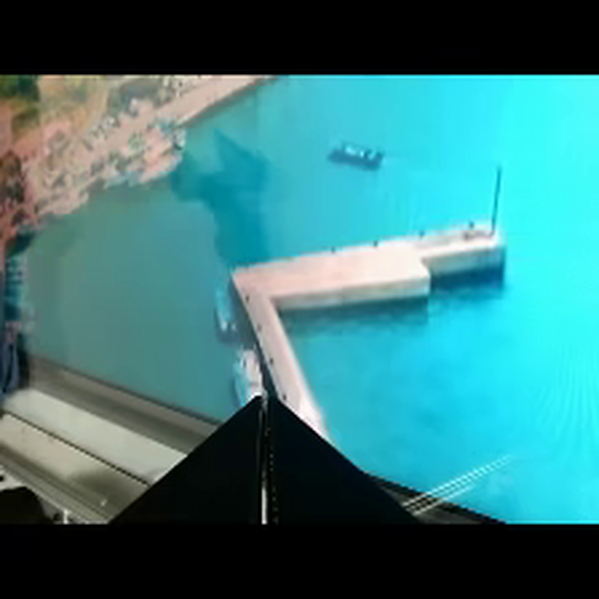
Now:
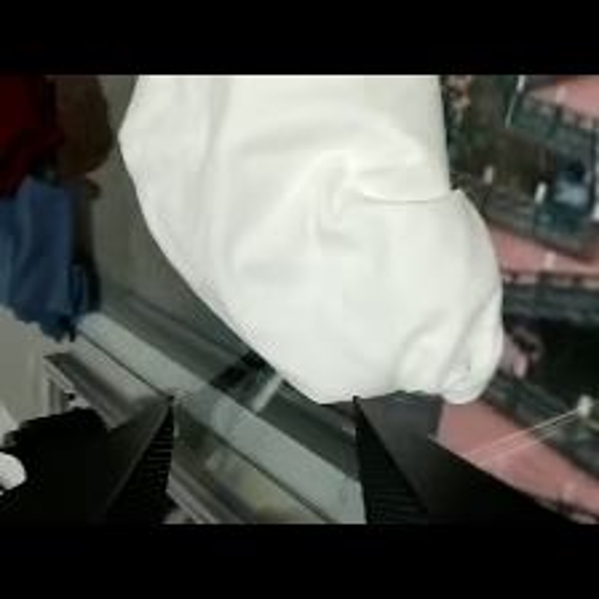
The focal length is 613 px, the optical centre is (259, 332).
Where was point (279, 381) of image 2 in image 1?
hidden
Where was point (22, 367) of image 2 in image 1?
out of view
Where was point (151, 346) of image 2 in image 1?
[87, 413]
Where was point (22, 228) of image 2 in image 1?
out of view
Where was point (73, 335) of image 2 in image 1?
out of view
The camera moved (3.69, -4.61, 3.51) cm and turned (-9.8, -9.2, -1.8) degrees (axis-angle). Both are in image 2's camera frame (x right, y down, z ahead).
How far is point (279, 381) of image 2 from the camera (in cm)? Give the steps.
Match in image 1: hidden, so can't triangulate
Depth by eye: about 47.1 cm
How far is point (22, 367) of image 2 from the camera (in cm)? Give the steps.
Match in image 1: out of view, so can't triangulate
Depth by eye: about 102.7 cm
